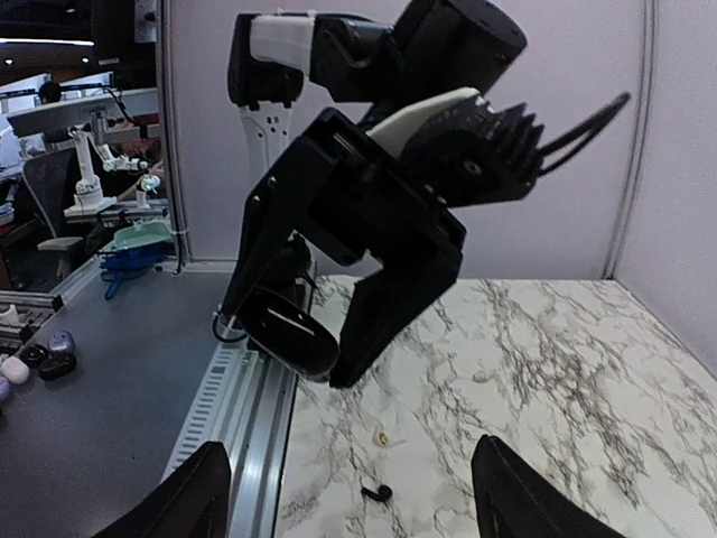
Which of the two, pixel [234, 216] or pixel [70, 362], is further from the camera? pixel [234, 216]
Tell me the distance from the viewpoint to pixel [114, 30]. 64.3 centimeters
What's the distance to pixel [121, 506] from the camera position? 29.7 centimeters
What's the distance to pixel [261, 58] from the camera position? 40.1 centimeters
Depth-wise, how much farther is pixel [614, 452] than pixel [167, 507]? 29.7 centimeters
